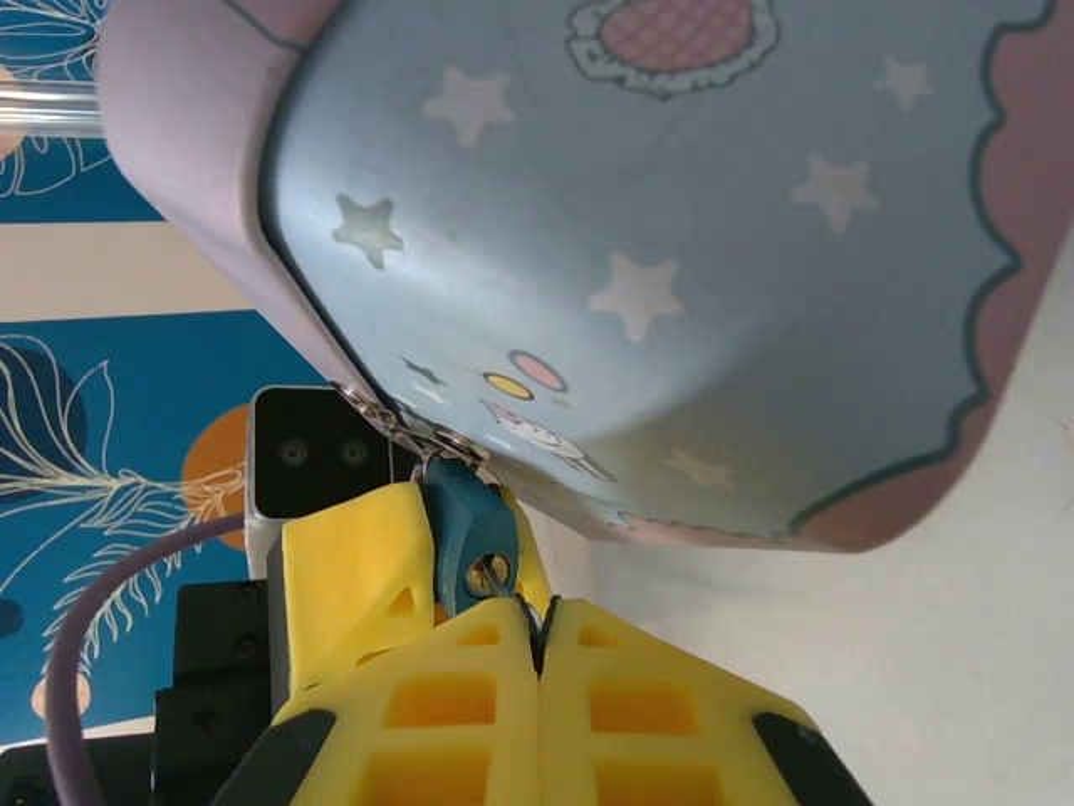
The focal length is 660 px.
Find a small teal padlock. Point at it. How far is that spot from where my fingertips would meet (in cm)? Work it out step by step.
Where the fingertips would meet: pixel (543, 638), depth ≈ 9.4 cm
Small teal padlock: pixel (475, 529), depth ≈ 11.1 cm
Forward = object depth - fingertip depth = 11.1 - 9.4 = 1.7 cm
Right of the fingertips ≈ -1.1 cm
Down from the fingertips ≈ -1.2 cm
Distance = sqrt(forward^2 + right^2 + down^2) = sqrt(1.7^2 + (-1.1)^2 + (-1.2)^2) = 2.4 cm
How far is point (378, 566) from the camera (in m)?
0.115
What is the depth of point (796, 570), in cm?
22.3
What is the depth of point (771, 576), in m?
0.237
